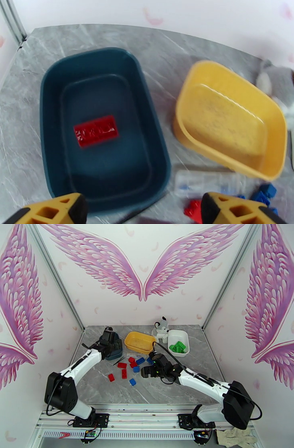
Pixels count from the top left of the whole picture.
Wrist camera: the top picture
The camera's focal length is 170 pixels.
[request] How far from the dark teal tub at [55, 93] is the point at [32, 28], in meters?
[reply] Roughly 0.304 meters.
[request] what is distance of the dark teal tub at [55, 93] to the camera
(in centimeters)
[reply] Roughly 26.9 centimeters.
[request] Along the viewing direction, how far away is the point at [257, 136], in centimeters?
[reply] Roughly 30.4 centimeters.
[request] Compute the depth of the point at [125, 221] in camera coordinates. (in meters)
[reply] Roughly 0.220 meters.
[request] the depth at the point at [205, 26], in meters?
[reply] Roughly 0.368 meters.
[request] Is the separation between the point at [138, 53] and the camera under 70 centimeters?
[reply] Yep.
